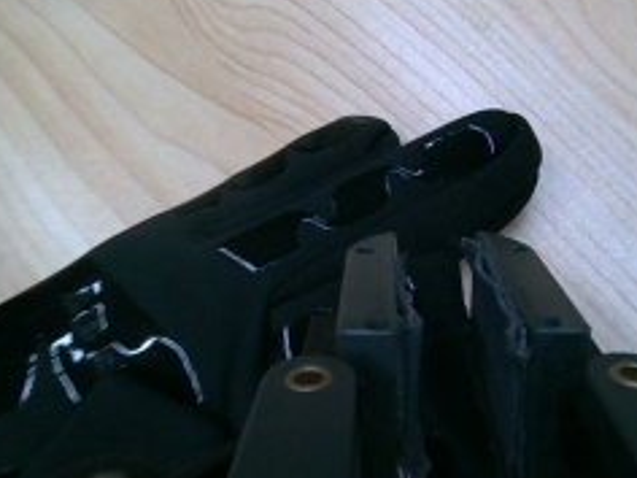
distance from camera to the surface at (260,182) ... 5 inches
measured distance the surface at (201,103) to the surface at (260,182) ... 2 inches
the surface at (541,114) vs the surface at (228,298) depth delta ... 1 inch
the surface at (546,371) depth ... 3 inches
the surface at (543,317) depth estimate ... 3 inches
